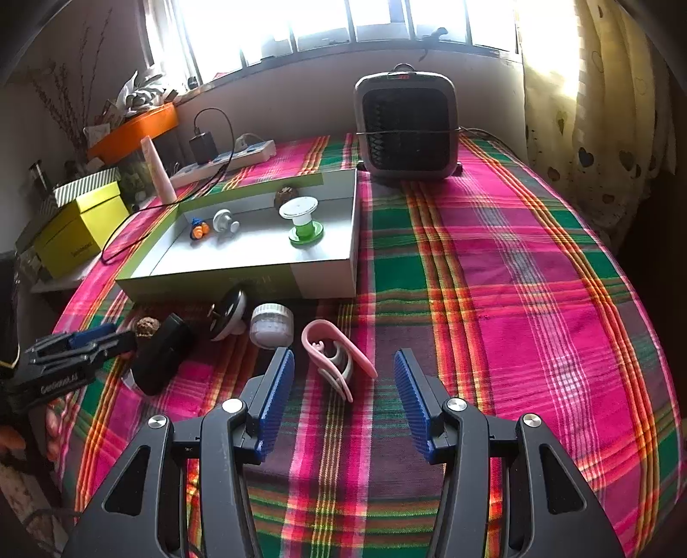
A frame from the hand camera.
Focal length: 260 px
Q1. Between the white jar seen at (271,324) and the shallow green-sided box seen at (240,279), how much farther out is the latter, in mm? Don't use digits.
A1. Twenty-seven millimetres

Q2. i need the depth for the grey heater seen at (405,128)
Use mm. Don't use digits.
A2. Two hundred forty-three millimetres

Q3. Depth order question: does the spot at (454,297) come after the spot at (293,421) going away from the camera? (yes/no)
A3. Yes

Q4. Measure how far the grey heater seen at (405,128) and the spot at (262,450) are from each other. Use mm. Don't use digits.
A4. Two hundred ninety-eight millimetres

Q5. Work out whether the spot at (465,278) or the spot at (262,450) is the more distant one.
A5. The spot at (465,278)

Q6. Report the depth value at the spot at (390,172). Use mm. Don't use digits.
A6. Two hundred eighty-six millimetres

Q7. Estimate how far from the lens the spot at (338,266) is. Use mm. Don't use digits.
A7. One hundred sixty millimetres

